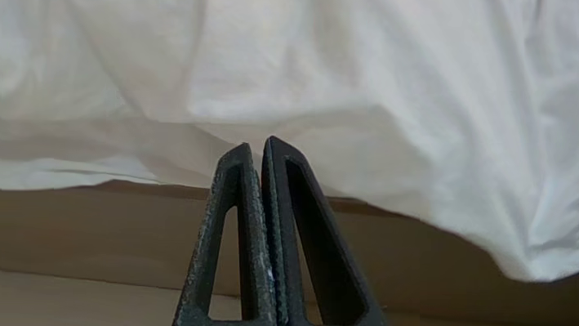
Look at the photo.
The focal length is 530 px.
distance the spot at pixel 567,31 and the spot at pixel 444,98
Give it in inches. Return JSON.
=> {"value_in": 6.3}
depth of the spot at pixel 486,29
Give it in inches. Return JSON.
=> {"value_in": 20.3}
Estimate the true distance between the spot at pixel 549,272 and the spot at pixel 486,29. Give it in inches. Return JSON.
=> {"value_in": 8.7}
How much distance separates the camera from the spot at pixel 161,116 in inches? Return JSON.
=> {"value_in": 21.6}
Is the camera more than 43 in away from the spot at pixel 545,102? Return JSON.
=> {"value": false}
